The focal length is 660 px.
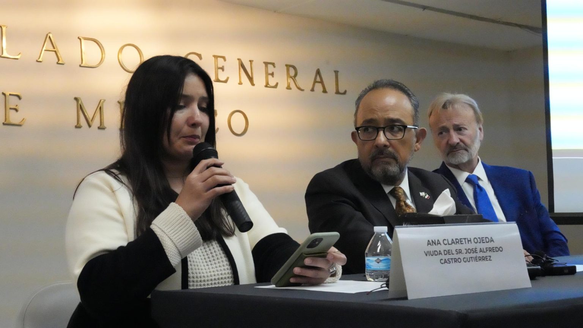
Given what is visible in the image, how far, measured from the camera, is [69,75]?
4.37 metres

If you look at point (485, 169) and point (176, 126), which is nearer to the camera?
point (176, 126)

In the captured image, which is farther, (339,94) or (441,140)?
(339,94)

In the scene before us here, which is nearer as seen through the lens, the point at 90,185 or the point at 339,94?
the point at 90,185

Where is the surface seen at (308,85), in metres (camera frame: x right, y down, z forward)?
(0.14, -0.67, 5.66)

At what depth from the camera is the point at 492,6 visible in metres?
5.71

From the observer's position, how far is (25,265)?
4074mm

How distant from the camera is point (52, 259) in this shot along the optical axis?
13.7 ft

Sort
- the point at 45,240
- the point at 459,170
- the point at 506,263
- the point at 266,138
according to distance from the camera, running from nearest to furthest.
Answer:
the point at 506,263 < the point at 459,170 < the point at 45,240 < the point at 266,138

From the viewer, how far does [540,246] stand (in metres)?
3.06

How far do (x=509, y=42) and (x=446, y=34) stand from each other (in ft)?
2.61

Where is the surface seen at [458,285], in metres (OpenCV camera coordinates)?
(0.27, 0.20, 1.09)

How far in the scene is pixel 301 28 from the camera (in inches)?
222

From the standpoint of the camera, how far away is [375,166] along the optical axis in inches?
96.5

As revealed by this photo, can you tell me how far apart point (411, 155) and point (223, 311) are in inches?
58.0

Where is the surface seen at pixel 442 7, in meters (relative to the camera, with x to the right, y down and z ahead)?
(1.29, -1.34, 5.68)

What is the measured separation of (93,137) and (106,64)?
52 centimetres

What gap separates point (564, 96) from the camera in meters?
3.34

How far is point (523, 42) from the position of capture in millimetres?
6801

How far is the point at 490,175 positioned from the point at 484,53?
4124 mm

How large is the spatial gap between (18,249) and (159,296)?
2973mm

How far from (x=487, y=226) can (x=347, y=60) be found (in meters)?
4.88

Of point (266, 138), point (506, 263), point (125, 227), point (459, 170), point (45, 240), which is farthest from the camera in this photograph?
point (266, 138)
